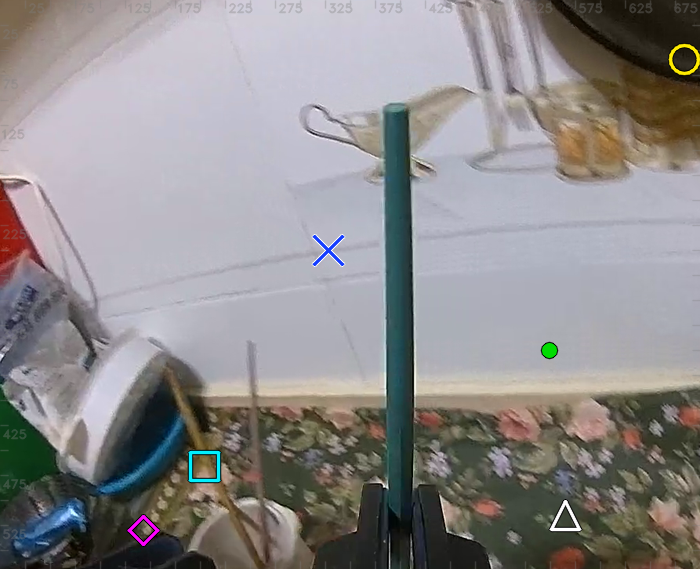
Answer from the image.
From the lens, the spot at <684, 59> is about 214 mm away.
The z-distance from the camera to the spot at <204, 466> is 536 mm.
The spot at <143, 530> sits 471 mm from the camera.
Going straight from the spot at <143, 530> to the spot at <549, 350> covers 481 mm.
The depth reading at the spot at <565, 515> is 336 mm.
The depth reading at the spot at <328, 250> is 433 mm.
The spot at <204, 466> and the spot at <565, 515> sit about 411 mm from each other.
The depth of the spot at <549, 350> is 406 mm.
